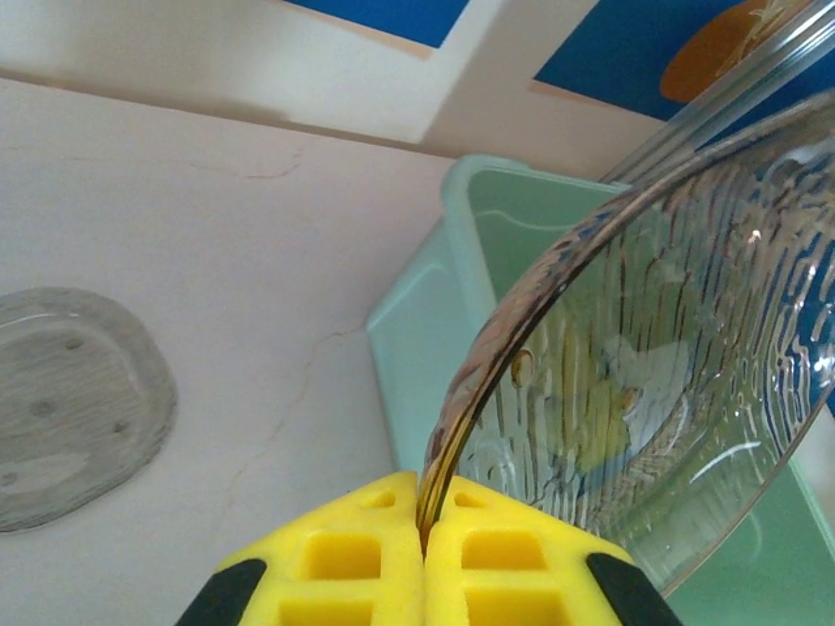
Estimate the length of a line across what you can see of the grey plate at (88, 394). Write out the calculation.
Physical span ≈ 14.5 cm
Edges: (88, 292), (88, 502)
Span in pixels = 502 − 292 = 210 px
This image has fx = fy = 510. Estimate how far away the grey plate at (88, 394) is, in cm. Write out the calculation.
Distance = focal length × physical span / span in pixels = 510 × 14.5 / 210 = 35.2 cm
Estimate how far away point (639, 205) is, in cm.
8.6
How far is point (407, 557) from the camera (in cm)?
6.4
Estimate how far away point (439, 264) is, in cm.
34.7
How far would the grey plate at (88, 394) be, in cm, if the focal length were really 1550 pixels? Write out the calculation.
Distance = focal length × physical span / span in pixels = 1550 × 14.5 / 210 = 107.0 cm
